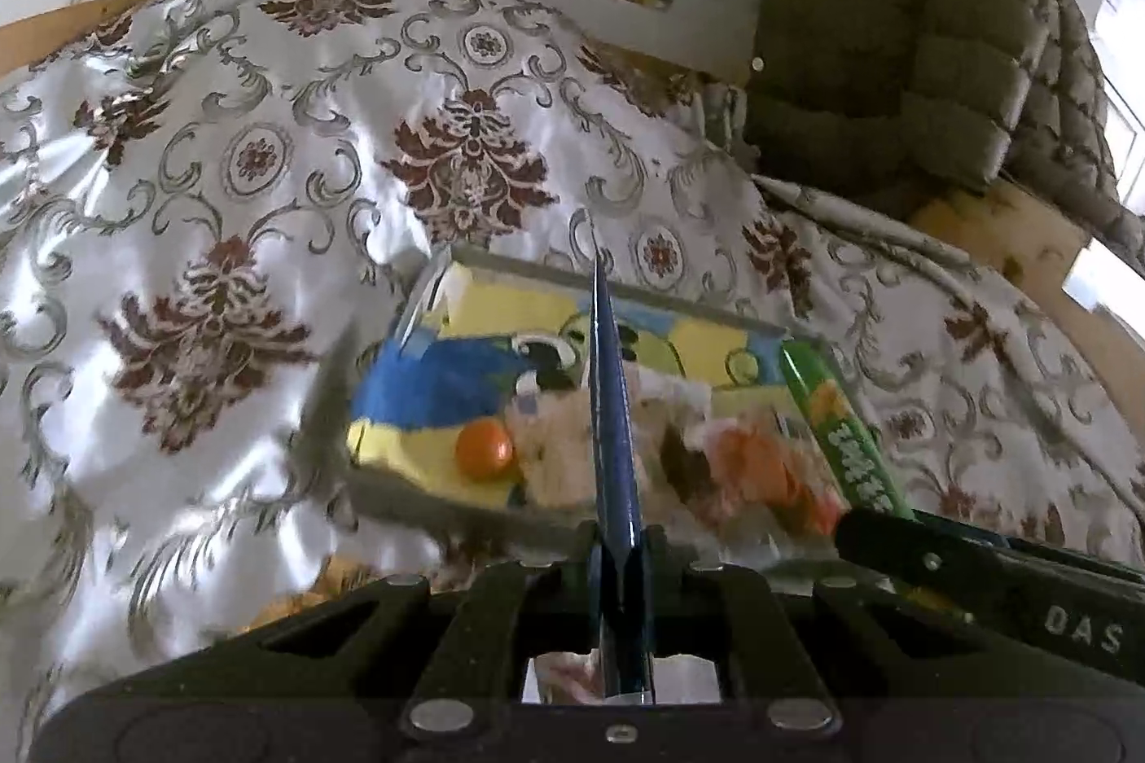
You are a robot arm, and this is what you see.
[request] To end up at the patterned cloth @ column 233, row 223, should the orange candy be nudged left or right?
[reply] left
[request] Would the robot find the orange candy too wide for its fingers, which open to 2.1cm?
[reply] yes
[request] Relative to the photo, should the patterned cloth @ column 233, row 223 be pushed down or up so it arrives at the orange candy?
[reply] down
